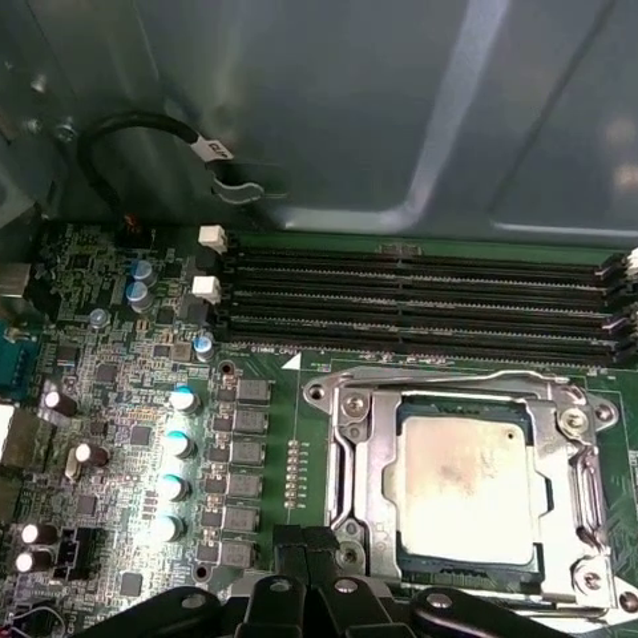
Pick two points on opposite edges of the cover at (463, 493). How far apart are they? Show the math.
Real size ~ 8.4 cm
Edge pixels: (325, 491), (603, 496)
Size in pixels = sqrt((603 - 325)**2 + (496 - 491)**2) = 278 px
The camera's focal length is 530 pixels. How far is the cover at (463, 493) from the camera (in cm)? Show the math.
Distance = focal length * real size / size in pixels = 530 * 8.4 / 278 = 16.0 cm
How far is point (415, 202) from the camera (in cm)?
18.7
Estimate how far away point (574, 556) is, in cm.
15.2
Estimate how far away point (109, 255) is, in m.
0.206
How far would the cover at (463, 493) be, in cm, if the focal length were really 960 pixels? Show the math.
Distance = focal length * real size / size in pixels = 960 * 8.4 / 278 = 29.0 cm
